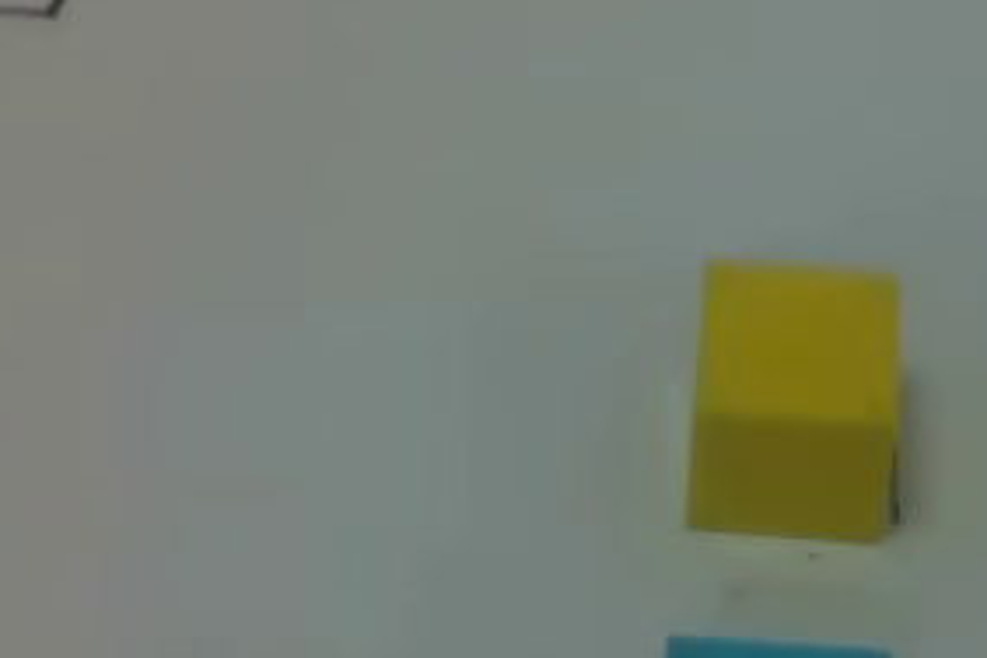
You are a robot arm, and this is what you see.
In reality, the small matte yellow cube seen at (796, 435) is 0.04 m wide.
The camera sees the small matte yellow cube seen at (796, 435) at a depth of 0.41 m.
